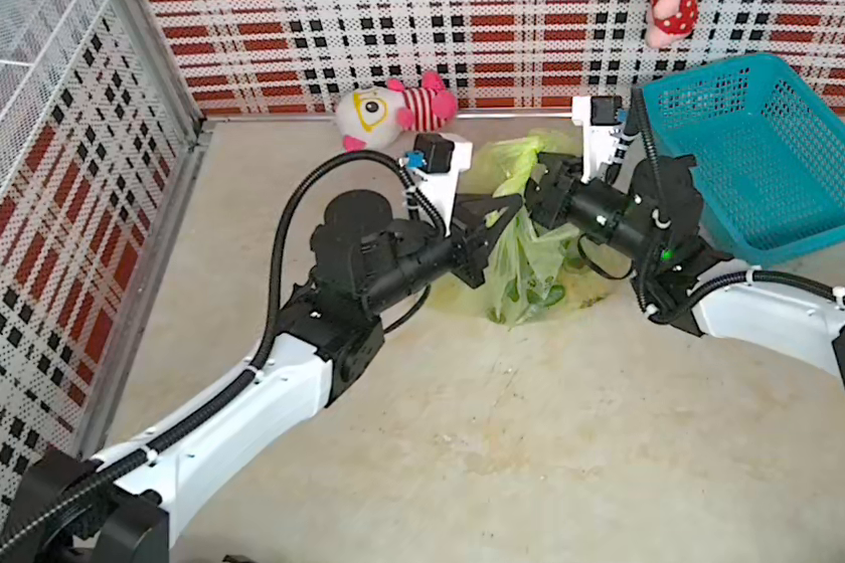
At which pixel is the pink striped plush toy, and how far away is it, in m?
(425, 110), 1.166 m
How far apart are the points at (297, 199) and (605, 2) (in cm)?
62.8
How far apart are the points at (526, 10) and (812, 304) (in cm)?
69.9
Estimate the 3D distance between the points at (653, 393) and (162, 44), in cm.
89.3
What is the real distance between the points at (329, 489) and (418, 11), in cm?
68.2
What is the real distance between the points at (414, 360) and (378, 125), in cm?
37.7
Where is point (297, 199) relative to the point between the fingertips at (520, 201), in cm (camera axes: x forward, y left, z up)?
-7.0, 21.2, 0.3
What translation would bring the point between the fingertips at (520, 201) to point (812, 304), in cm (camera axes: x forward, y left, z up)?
-19.0, -22.5, -7.7
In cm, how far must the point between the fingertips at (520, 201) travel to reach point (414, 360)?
31.9
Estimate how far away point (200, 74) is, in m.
1.21
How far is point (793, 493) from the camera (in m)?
0.86
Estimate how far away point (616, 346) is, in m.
0.97
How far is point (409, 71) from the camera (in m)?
1.23
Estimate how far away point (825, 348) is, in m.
0.55
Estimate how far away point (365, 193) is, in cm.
63.3
